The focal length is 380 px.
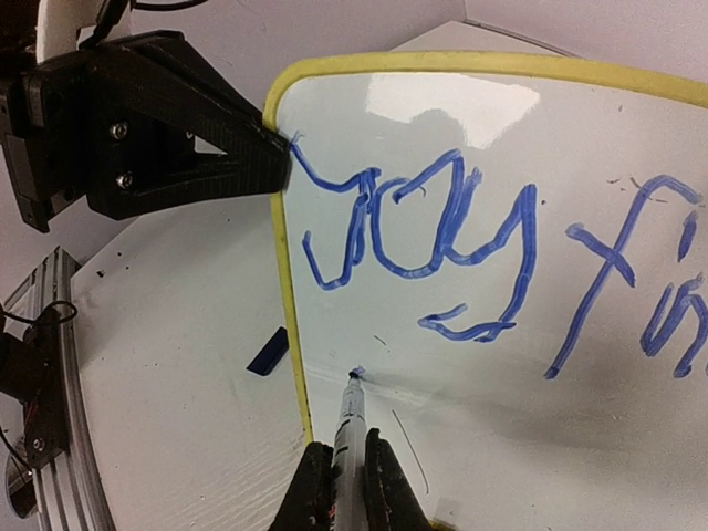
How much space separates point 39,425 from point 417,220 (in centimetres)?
41.5

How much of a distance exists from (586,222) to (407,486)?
7.5 cm

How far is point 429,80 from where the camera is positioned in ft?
0.293

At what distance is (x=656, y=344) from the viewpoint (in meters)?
0.081

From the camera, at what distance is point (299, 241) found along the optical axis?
5.39 inches

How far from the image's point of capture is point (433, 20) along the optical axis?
0.513 metres

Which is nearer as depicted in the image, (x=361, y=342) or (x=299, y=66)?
(x=299, y=66)

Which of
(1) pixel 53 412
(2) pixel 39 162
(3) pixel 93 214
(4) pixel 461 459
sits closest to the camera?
(2) pixel 39 162

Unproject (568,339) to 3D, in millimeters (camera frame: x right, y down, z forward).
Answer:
(64, 21, 96)

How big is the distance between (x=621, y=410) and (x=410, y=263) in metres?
0.085

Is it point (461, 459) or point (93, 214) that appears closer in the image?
point (461, 459)

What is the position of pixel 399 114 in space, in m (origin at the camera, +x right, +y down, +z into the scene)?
(0.015, -0.042, 0.098)

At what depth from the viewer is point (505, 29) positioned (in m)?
0.494

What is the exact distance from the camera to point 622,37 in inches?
13.38

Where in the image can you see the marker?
(349, 425)

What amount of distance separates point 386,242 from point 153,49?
11.3 cm

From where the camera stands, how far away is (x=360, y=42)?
483 millimetres

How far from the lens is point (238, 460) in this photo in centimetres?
24.0
